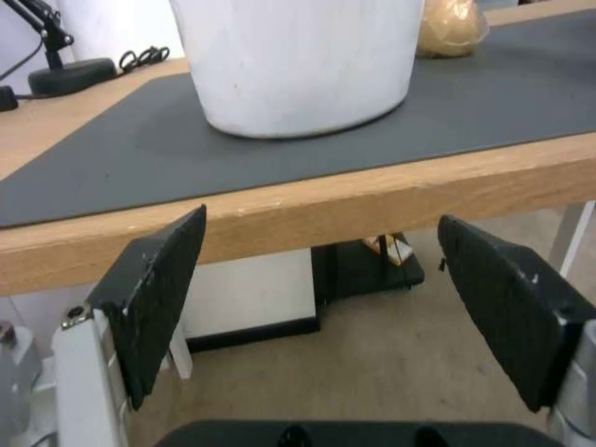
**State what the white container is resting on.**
The white container is on the dark grey mat on the table.

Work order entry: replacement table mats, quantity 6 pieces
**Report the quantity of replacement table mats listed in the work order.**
The work order lists 6 pieces.

**closer to camera: the white bowl at (298, 62) or pixel (182, 354)?**
Comparing how far the white bowl at (298, 62) and pixel (182, 354) are from the camera, the nearer is the white bowl at (298, 62).

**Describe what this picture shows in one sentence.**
A gripper with two black fingers is in front of a wooden-edged table with a dark grey mat, on which sit a white container and a yellowish-orange object.

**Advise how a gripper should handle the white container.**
Approach it level from above the tabletop and grip it gently and evenly so that it doesn't tip.

